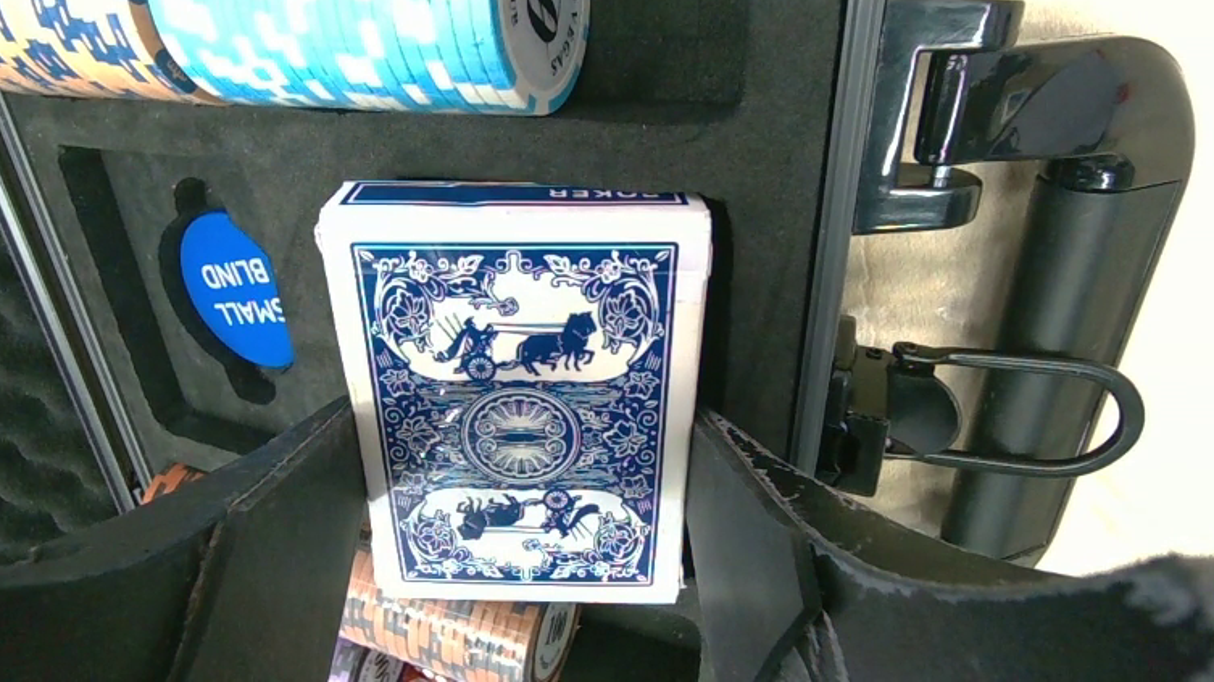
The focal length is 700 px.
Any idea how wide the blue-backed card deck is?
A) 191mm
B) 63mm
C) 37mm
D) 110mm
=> B) 63mm
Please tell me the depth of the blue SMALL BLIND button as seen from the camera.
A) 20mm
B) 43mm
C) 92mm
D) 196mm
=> D) 196mm
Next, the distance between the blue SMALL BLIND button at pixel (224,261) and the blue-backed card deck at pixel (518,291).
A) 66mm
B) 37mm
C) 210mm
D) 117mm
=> D) 117mm
